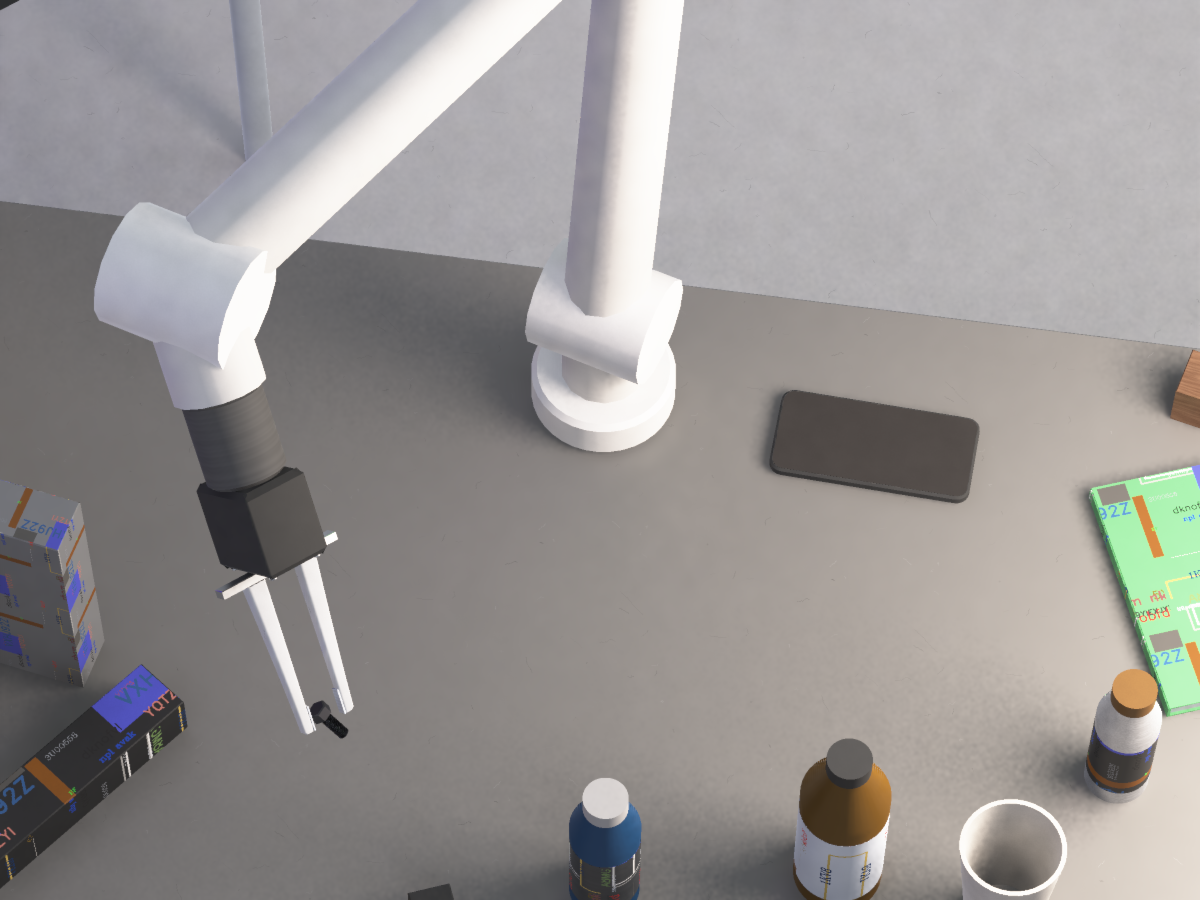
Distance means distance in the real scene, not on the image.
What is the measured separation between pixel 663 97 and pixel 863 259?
52.50 inches

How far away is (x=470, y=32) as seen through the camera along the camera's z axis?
2.821 m

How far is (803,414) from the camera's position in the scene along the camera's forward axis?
10.779 feet

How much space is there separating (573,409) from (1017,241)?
46.35 inches

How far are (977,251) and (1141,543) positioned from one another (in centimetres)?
114.0

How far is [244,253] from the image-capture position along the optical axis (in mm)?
2789

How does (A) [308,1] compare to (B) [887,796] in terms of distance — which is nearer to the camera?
(B) [887,796]

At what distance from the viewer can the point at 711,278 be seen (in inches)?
170.10

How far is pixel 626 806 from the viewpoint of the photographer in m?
2.983

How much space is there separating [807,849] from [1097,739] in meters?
0.213

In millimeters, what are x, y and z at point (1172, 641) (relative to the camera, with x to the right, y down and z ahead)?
(396, 132, 3186)

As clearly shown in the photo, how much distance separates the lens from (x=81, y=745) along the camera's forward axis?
3110 millimetres

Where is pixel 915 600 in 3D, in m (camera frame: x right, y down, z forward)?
(0.220, 0.105, 3.216)

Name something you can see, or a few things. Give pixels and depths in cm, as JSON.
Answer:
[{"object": "phone", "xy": [874, 446], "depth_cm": 327.2}]

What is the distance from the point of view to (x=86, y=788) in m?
3.097

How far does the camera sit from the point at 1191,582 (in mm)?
3211

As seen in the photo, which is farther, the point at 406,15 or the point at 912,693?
the point at 912,693

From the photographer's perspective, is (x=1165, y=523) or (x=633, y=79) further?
(x=1165, y=523)
